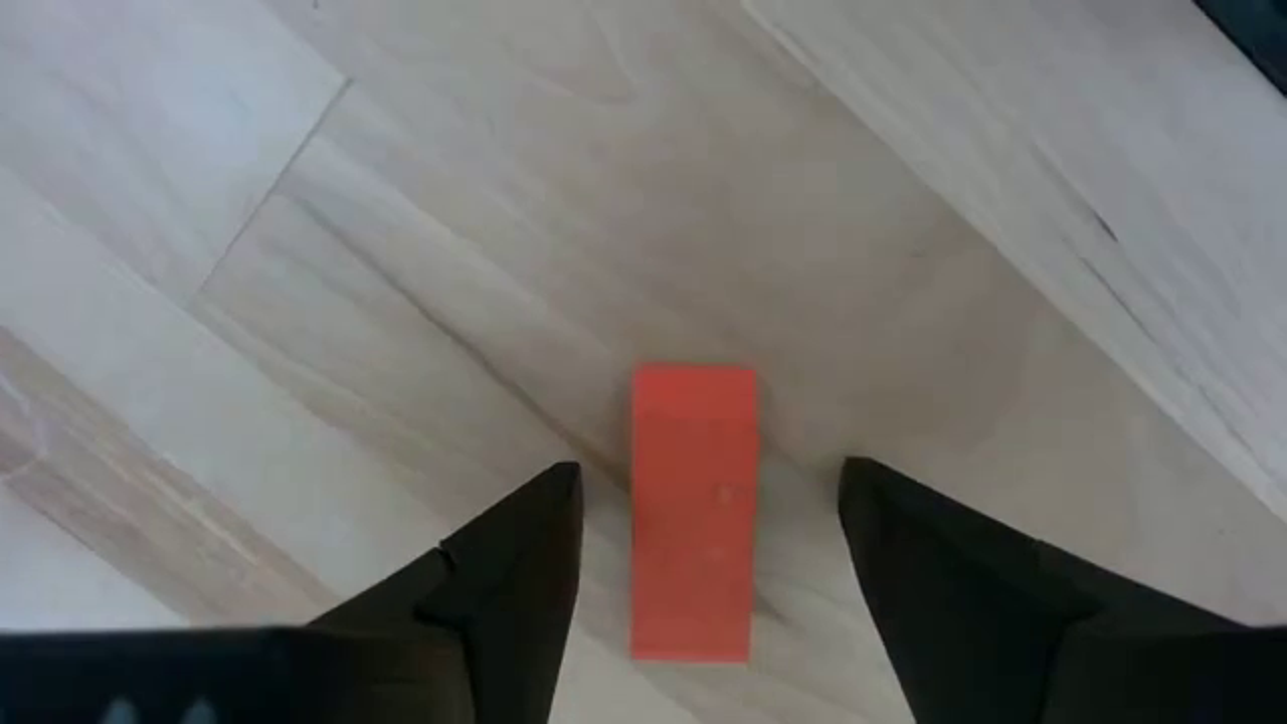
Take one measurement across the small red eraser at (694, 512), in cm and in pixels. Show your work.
True size ≈ 4.3 cm
Endpoints: (693, 662), (696, 365)
Size in pixels = √((696 − 693)² + (662 − 365)²) = 297 px
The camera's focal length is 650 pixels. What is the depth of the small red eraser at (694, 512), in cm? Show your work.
Depth = focal length × true size ÷ size in pixels = 650 × 4.3 ÷ 297 = 9.4 cm
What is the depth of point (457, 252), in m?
0.085
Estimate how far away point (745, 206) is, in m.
0.083
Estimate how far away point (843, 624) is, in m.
0.095
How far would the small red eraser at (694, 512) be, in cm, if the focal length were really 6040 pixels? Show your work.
Depth = focal length × true size ÷ size in pixels = 6040 × 4.3 ÷ 297 = 87.4 cm
